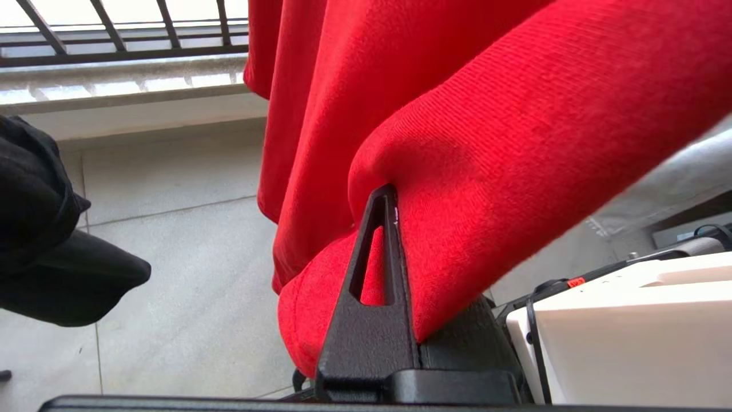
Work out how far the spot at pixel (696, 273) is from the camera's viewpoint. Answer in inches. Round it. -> Approximately 12 inches
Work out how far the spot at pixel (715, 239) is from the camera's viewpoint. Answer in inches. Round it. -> Approximately 17 inches
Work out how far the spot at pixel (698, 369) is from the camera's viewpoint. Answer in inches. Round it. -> Approximately 9 inches
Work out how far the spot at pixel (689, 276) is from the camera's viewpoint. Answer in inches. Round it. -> Approximately 12 inches
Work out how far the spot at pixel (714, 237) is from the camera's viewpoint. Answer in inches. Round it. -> Approximately 17 inches
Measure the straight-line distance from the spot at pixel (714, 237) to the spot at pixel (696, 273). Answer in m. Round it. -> Approximately 0.17 metres
